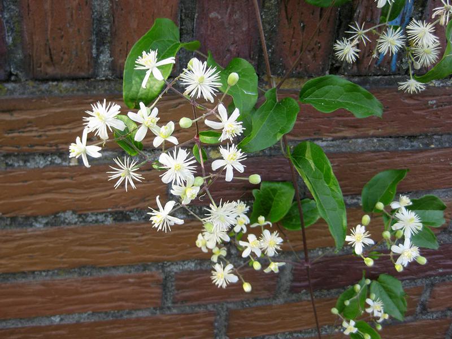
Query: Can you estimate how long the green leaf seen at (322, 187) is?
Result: Approx. 8 cm
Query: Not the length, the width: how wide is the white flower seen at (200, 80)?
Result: Approx. 3 cm
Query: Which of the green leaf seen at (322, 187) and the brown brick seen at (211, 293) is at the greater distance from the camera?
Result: The brown brick
